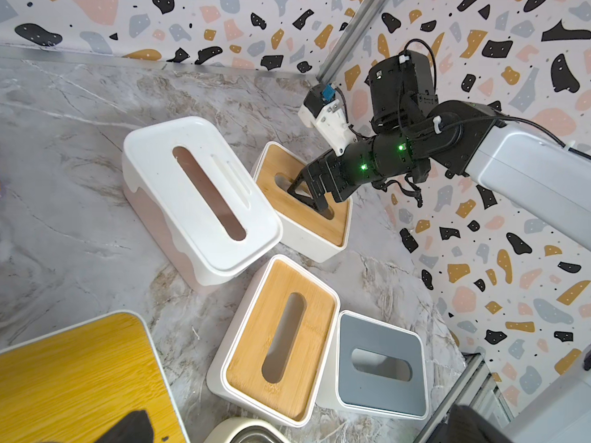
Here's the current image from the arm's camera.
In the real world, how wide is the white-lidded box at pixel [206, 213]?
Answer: My estimate is 18.9 centimeters.
